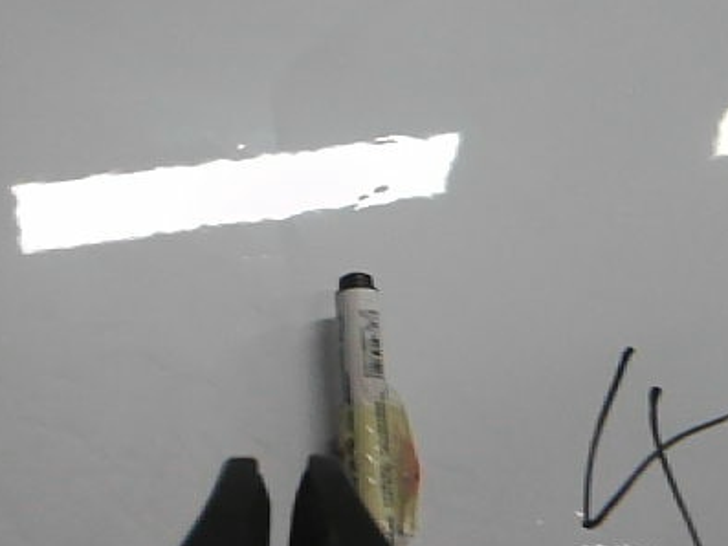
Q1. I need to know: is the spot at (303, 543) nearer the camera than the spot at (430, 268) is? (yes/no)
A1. Yes.

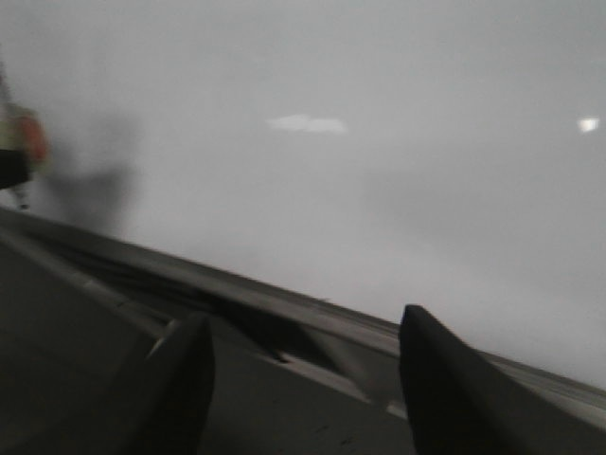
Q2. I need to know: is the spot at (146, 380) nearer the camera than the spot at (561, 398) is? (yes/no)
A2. Yes.

